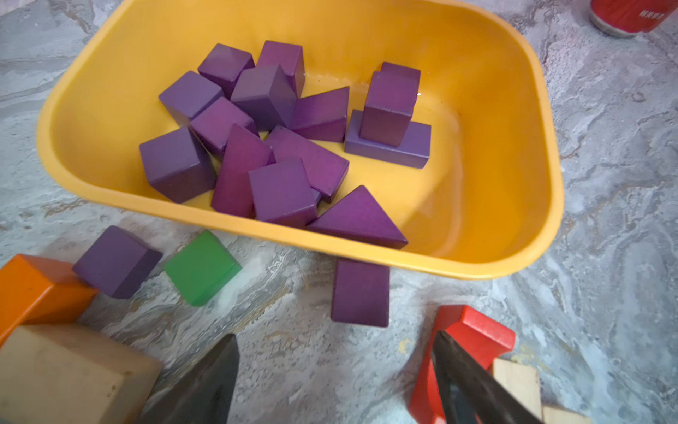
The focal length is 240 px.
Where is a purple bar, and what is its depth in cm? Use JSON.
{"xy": [362, 292], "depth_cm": 12.3}
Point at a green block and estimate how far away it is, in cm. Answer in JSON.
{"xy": [202, 267], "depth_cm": 13.7}
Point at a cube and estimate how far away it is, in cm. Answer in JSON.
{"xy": [117, 260], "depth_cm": 13.7}
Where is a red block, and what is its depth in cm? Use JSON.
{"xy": [473, 337], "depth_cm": 12.1}
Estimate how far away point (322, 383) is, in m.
0.133
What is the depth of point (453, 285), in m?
0.154
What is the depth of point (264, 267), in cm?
15.4
